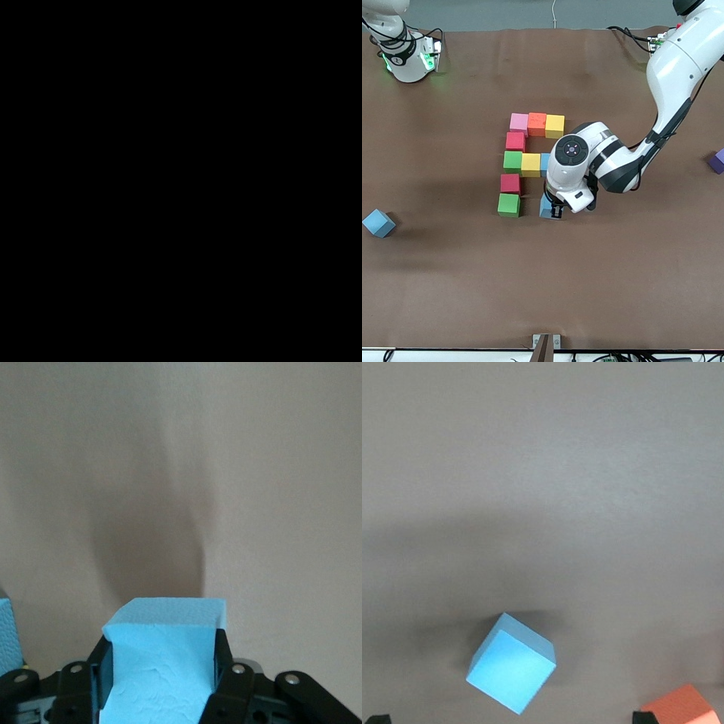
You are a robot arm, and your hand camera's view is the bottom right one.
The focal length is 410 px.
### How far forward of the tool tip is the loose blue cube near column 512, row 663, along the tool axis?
195mm

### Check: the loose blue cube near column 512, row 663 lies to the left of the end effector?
yes

